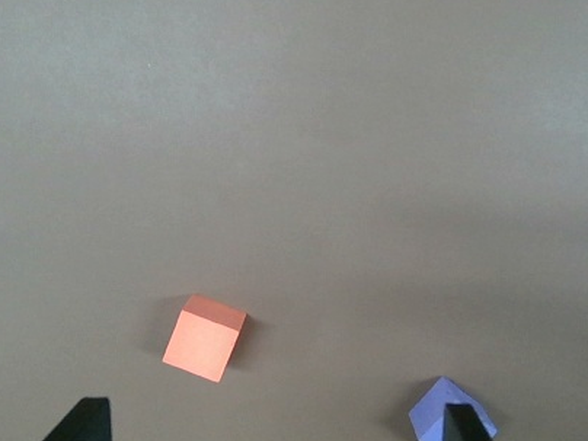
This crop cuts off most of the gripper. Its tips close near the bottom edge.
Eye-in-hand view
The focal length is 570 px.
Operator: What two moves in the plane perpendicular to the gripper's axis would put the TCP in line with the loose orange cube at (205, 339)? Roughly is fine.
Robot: left: 10 cm and down: 9 cm
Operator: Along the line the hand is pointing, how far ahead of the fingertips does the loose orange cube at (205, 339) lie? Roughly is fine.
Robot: 40 cm
